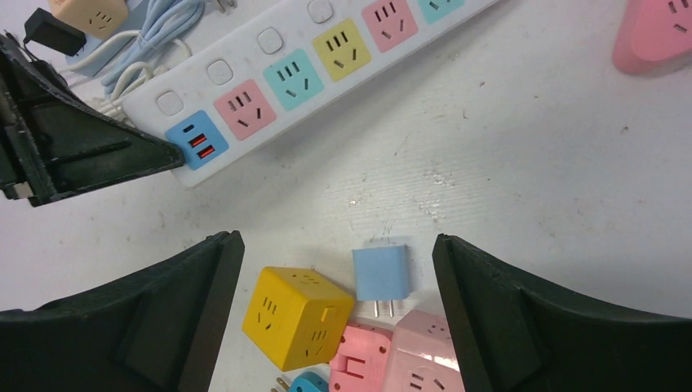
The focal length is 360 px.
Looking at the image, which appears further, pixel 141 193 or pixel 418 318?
pixel 141 193

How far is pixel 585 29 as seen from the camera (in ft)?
0.878

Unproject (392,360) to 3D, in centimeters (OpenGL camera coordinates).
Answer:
(3.4, -11.3, -24.1)

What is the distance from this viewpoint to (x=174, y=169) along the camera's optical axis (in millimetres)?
265

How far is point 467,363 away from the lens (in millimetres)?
110

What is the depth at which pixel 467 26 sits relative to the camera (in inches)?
11.90

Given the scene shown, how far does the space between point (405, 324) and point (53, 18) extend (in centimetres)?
54.5

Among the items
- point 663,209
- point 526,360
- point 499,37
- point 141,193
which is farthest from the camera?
point 141,193

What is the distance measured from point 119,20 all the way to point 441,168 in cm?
42.9

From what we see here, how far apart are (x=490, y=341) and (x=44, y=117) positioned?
0.274 metres

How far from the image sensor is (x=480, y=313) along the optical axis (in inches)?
3.94

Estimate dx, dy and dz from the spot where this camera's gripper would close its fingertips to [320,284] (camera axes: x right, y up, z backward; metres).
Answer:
(-0.016, -0.057, -0.148)

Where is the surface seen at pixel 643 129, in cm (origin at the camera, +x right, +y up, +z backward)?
(21.2, 4.7, -24.7)

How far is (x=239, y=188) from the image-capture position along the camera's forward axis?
379 millimetres

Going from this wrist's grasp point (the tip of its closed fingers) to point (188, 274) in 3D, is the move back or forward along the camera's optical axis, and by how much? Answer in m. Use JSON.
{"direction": "back", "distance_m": 0.049}

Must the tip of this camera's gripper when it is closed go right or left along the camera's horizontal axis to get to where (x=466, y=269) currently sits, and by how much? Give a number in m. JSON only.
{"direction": "right", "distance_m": 0.042}

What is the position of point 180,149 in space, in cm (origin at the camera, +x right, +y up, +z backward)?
(-11.9, 3.3, -25.8)

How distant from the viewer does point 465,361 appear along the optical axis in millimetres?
113

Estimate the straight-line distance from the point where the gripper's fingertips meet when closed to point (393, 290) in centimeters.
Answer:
14.6

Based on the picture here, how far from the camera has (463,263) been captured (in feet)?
0.375

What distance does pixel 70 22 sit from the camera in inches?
16.11

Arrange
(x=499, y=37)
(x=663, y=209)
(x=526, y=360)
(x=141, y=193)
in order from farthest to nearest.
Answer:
(x=141, y=193)
(x=499, y=37)
(x=663, y=209)
(x=526, y=360)

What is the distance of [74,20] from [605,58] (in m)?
0.540

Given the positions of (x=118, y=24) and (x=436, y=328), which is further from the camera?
(x=118, y=24)

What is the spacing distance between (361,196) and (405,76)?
115 mm

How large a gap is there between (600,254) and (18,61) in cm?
39.6

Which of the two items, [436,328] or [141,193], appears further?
[141,193]
